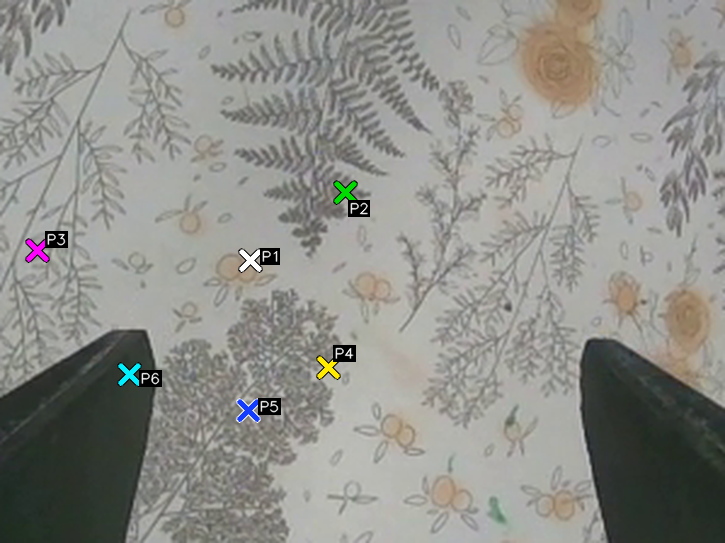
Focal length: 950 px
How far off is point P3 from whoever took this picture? 14.4 inches
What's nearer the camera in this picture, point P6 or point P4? Point P6
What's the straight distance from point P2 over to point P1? 2.1 inches
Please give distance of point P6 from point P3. 9.6 inches
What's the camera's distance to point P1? 15.6 inches
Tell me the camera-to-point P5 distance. 15.2 inches
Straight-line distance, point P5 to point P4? 1.5 inches
